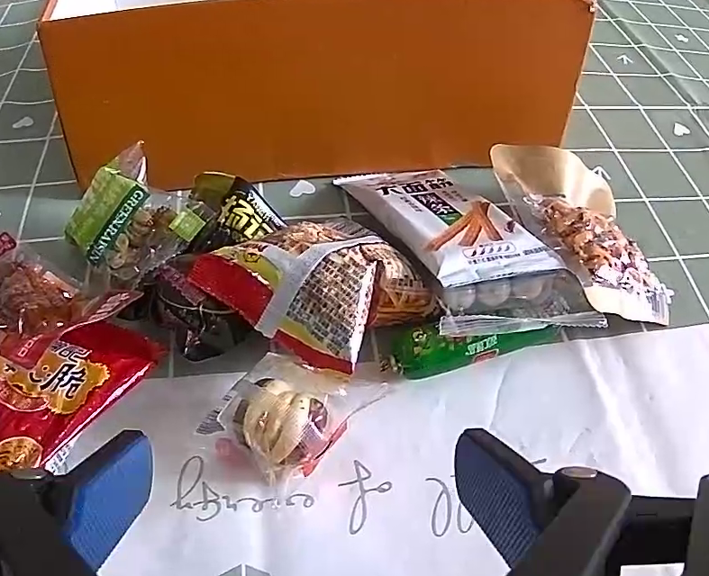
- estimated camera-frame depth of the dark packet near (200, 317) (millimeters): 286
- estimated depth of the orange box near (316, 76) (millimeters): 333
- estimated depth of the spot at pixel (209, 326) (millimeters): 286
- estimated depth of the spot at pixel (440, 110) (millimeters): 363
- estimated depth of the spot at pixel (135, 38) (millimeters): 298
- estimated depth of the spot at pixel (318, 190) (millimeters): 381
